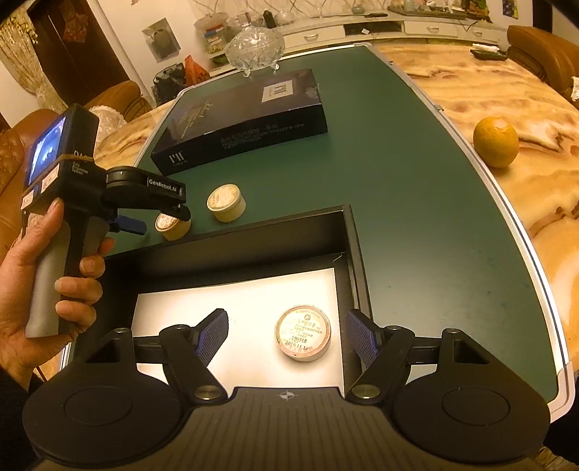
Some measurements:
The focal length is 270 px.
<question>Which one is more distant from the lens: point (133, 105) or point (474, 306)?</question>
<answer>point (133, 105)</answer>
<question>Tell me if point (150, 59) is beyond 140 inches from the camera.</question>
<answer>nope</answer>
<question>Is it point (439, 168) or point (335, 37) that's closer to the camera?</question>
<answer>point (439, 168)</answer>
